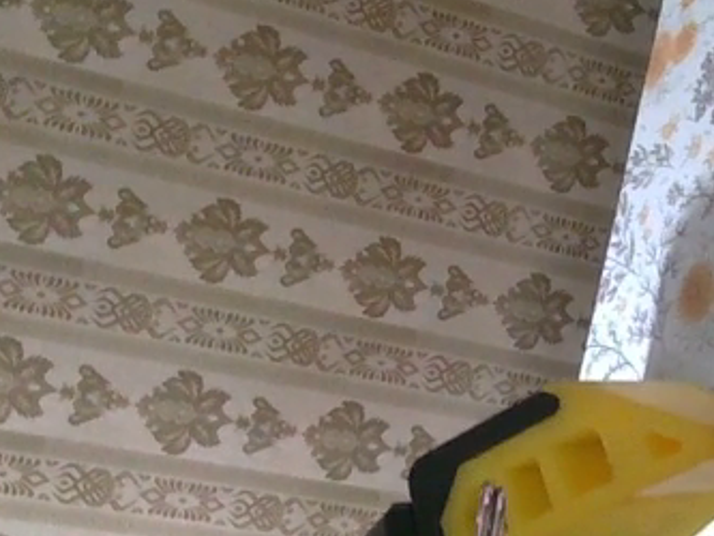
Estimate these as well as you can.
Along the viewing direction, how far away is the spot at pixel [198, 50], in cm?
68.5 centimeters
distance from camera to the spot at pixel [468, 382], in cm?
72.0 centimeters
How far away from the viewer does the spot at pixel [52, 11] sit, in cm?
67.1 centimeters
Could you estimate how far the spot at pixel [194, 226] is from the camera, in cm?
68.8 centimeters
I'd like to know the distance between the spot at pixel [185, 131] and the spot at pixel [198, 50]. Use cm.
6.5 centimeters
